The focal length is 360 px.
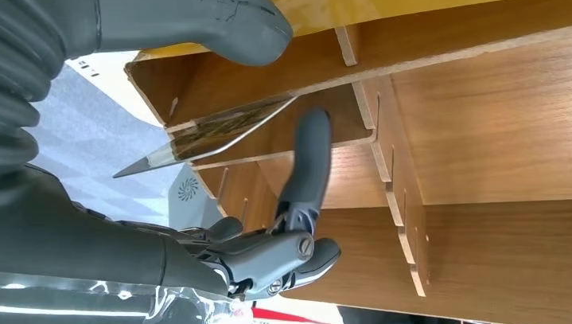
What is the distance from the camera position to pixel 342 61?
124 mm

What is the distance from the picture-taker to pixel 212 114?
0.494 feet

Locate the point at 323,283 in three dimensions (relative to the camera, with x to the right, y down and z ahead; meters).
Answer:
(0.023, 0.075, 0.222)

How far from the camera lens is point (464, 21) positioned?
0.11 metres

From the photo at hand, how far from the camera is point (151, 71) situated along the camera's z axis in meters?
0.16

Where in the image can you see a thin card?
[205, 137]

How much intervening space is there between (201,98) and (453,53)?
10.4 cm

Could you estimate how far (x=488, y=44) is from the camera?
101 mm

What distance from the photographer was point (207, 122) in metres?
0.15

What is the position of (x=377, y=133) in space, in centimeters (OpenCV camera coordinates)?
(3.4, -1.1, 13.4)

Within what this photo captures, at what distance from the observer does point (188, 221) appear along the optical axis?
1.17m

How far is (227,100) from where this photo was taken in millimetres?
150

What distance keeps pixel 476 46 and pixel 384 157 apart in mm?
51
